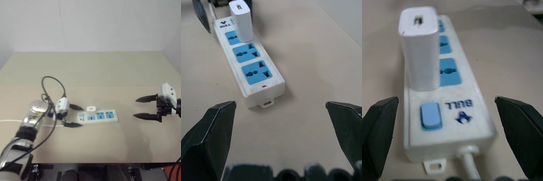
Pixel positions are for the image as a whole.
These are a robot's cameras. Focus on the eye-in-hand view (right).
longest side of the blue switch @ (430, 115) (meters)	0.017
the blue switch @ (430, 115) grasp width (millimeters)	12
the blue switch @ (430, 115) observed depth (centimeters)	8.7
